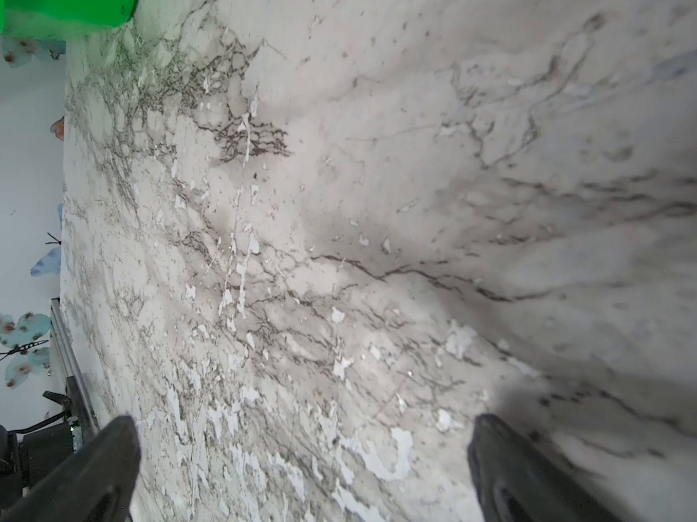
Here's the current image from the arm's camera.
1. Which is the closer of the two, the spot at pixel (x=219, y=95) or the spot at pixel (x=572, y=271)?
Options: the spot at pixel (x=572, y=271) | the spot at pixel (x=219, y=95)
the spot at pixel (x=572, y=271)
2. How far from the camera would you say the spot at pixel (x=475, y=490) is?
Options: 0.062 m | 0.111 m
0.111 m
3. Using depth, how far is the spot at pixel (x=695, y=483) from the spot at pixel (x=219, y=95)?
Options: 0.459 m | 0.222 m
0.222 m
